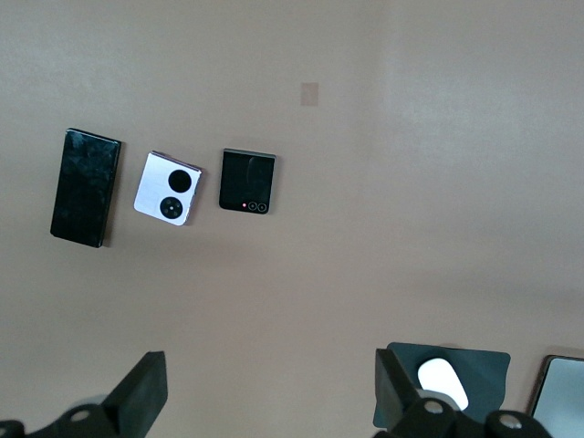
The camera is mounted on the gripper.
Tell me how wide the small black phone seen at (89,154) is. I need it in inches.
Looks like 2.9 in.
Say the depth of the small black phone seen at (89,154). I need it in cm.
I'd say 47.8 cm.
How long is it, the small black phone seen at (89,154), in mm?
It comes to about 156 mm.
